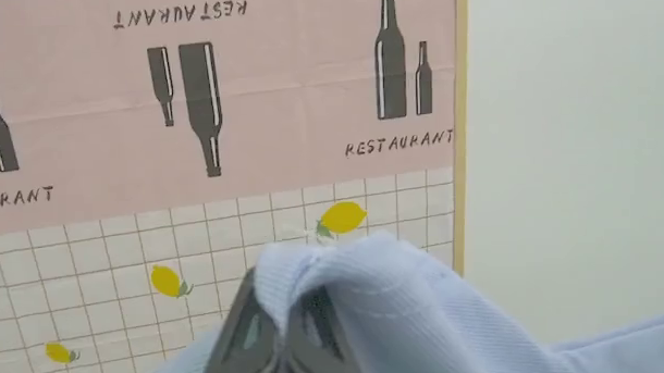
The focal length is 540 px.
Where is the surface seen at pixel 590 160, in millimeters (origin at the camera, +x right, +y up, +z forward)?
(519, 50, 1149)

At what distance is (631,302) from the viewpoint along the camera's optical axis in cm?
128.3

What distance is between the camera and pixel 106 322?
733mm

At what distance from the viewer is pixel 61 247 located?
690mm

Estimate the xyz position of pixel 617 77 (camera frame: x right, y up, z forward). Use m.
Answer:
(0.551, 0.209, 1.123)

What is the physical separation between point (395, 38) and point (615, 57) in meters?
0.559

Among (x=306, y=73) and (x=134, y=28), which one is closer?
(x=134, y=28)

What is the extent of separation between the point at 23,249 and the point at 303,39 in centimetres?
47.9

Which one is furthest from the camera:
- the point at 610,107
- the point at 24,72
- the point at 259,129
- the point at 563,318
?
the point at 563,318

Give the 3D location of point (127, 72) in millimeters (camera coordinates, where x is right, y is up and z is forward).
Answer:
(-263, 149, 674)

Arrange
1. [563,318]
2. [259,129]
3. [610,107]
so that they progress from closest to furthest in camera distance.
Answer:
[259,129]
[610,107]
[563,318]

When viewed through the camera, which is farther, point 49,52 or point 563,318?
point 563,318

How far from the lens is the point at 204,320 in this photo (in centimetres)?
78.3

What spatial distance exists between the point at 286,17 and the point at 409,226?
1.169ft

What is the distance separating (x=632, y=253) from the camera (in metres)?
1.246

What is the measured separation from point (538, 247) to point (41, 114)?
3.200 feet

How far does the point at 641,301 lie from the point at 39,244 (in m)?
1.290

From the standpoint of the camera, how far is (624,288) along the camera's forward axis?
1.265 metres

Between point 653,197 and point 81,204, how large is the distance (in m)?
1.163

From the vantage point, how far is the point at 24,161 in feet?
2.141

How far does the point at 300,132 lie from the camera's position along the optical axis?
2.512 feet

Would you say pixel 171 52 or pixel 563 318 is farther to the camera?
pixel 563 318

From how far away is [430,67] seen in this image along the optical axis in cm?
80.9
